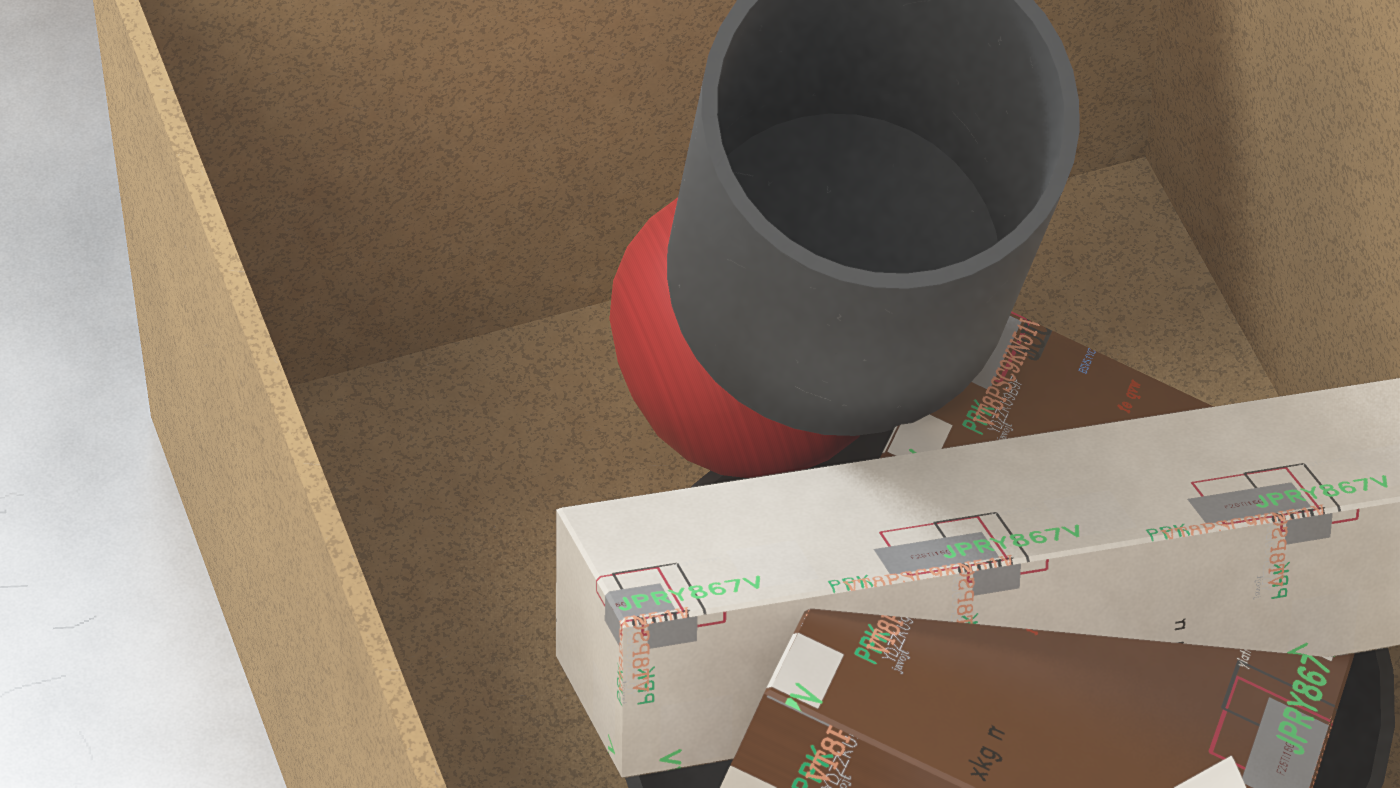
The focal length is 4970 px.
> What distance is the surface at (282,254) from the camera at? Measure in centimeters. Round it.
115 cm
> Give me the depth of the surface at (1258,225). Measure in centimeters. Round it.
117 cm
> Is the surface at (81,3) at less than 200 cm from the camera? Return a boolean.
true
